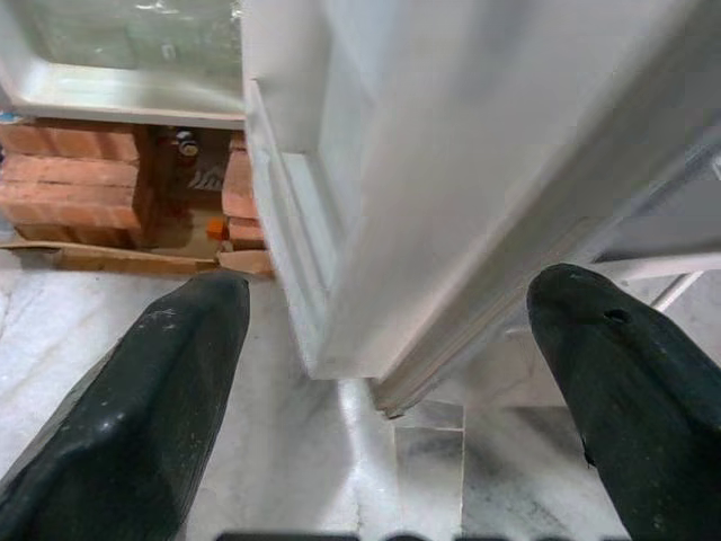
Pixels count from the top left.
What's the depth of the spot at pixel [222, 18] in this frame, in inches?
25.4
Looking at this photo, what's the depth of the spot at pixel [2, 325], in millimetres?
719
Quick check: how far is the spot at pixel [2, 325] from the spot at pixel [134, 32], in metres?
0.497
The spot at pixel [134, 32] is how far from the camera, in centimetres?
65.3
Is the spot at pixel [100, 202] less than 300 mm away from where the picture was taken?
no
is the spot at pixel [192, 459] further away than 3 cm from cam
yes
